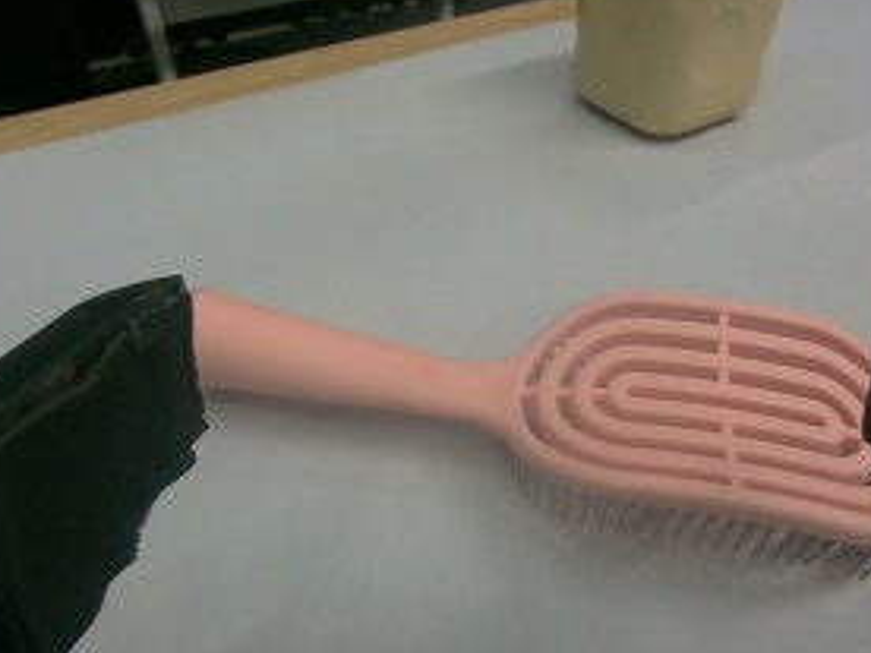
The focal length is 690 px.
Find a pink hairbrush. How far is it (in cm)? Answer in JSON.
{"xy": [676, 402], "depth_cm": 18.6}
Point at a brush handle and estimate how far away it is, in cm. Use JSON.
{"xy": [269, 351], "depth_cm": 20.4}
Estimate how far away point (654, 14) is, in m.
0.324
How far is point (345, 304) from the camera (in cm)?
26.5
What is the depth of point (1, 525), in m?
0.056
